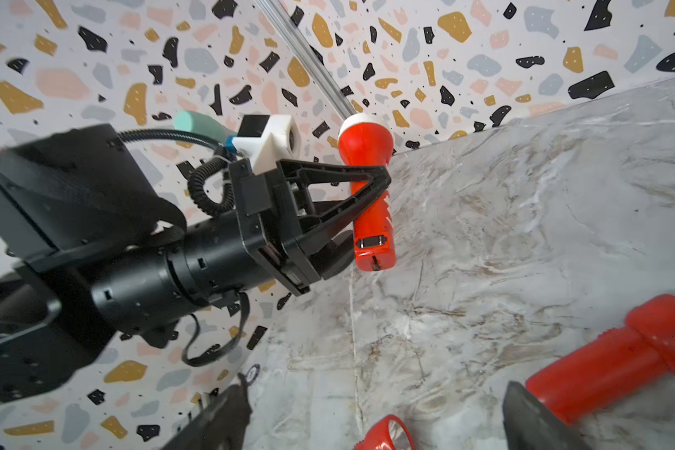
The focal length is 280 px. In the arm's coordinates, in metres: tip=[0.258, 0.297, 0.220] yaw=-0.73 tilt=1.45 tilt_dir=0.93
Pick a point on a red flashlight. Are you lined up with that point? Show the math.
Red flashlight: pixel (365, 135)
Going straight down, the gripper lands: below the picture
Offset right in the picture ≈ 0.011 m
Offset up in the picture ≈ 0.181 m
Picture right, in the arm's axes = (cos(yaw), sin(yaw)) = (cos(-0.73), sin(-0.73)) = (0.745, -0.667)
Picture up, in the arm's axes = (-sin(yaw), cos(yaw)) = (0.667, 0.745)
Move = offset right × picture right + offset up × picture up = 0.011 × (0.745, -0.667) + 0.181 × (0.667, 0.745) = (0.129, 0.128) m
Target = tip + move = (0.258, 0.297) + (0.129, 0.128) = (0.387, 0.425) m
Distance to move = √(0.129² + 0.128²) = 0.182 m
Lined up (within 0.02 m)? 0.182 ≥ 0.02, so no
